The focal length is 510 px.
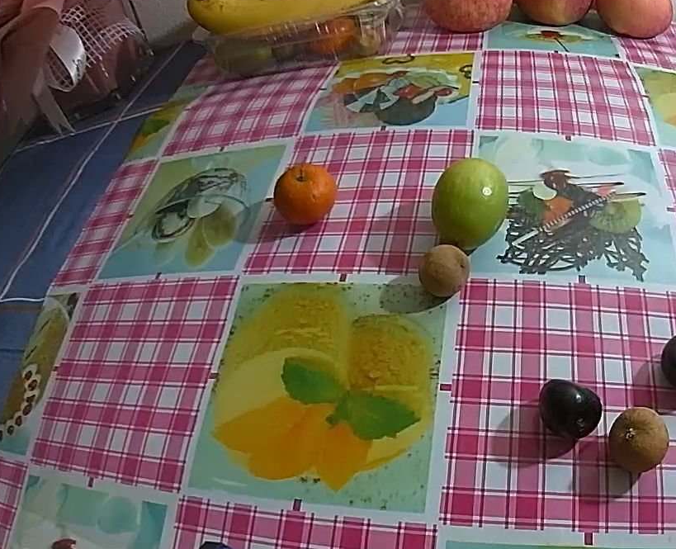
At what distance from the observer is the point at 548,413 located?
7.15 inches

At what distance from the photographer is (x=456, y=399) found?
0.213 meters

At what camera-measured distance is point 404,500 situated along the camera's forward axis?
189 millimetres

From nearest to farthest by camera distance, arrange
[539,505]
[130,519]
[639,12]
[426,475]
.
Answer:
[539,505] → [426,475] → [130,519] → [639,12]

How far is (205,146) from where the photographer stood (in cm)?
38.6

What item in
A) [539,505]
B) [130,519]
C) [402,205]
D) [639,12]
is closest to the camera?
[539,505]

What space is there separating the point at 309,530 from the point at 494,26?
1.425 feet

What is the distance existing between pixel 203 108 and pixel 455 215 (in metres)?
0.283

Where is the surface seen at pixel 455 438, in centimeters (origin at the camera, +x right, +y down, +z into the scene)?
(4.9, 6.9, 20.1)

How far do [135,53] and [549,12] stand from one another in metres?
0.445

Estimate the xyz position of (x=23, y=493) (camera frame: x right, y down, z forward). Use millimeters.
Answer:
(-197, 111, 242)

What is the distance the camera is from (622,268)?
233mm

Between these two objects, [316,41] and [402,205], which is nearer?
[402,205]

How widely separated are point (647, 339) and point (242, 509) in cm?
20.5

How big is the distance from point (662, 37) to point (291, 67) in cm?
35.2

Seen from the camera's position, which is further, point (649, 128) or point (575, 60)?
point (575, 60)

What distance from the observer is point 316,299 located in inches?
10.44

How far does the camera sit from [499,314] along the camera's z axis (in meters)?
0.234

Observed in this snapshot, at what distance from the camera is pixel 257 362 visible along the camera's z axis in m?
0.250

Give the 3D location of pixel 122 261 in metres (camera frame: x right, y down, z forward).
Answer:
(-0.148, -0.016, 0.329)

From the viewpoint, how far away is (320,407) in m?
0.226

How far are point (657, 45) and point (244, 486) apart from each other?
49.1 centimetres

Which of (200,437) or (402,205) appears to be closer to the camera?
(200,437)
